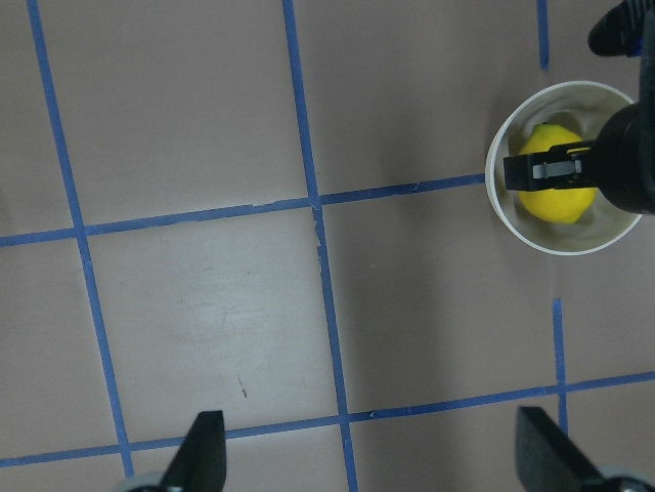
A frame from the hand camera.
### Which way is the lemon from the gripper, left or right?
The lemon? right.

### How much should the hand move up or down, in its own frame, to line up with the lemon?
Roughly 6.5 cm up.

